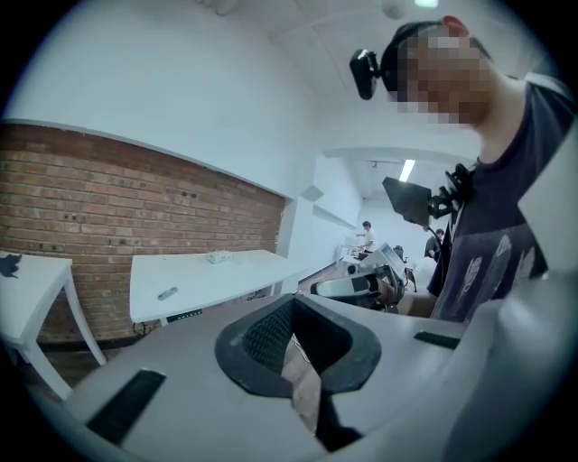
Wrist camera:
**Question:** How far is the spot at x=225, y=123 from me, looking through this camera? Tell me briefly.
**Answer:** The depth of the spot at x=225, y=123 is 776 mm.

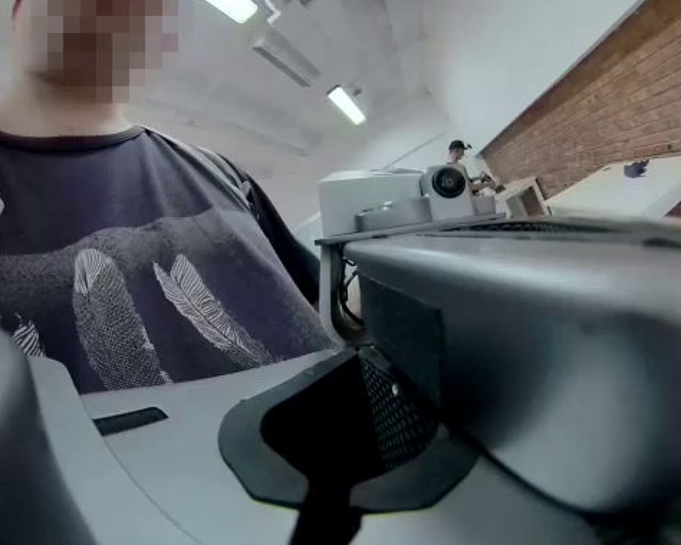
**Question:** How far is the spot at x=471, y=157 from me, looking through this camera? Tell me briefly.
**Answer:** The depth of the spot at x=471, y=157 is 3203 mm.

